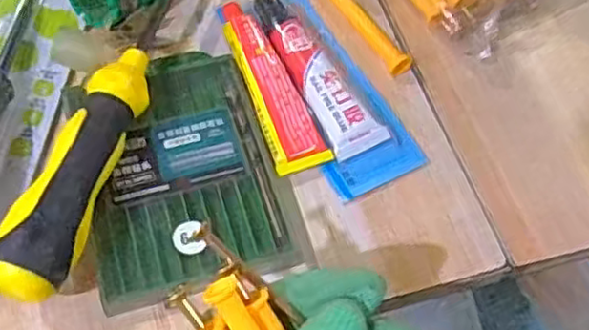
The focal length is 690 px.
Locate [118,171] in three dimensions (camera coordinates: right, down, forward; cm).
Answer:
(-7.8, 0.3, 30.2)

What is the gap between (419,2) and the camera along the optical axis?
377mm

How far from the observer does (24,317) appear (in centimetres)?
28.0

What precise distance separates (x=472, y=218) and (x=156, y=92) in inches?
6.34

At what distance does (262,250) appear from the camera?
29.2cm

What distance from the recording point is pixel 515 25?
38.1 centimetres

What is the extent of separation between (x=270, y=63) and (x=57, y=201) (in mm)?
123

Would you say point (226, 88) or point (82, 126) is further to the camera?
point (226, 88)

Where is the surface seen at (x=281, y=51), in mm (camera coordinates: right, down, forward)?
(-7, -56, 342)

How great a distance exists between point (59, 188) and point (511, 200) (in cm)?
20.3

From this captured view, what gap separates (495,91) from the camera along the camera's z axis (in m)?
0.363

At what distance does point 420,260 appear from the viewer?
1.005 ft

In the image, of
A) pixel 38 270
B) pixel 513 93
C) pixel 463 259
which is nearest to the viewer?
pixel 38 270

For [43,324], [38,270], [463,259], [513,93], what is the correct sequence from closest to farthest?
[38,270]
[43,324]
[463,259]
[513,93]

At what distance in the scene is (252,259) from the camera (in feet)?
0.954

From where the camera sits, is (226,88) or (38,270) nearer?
(38,270)

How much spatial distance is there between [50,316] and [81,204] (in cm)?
5.0

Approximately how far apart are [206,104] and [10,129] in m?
0.091

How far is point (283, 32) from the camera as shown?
1.136ft

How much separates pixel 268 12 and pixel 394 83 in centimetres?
7.4

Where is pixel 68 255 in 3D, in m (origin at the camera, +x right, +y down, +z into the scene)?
(-0.087, 0.035, 0.263)

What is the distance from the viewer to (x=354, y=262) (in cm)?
30.3

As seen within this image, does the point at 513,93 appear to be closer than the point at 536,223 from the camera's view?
No
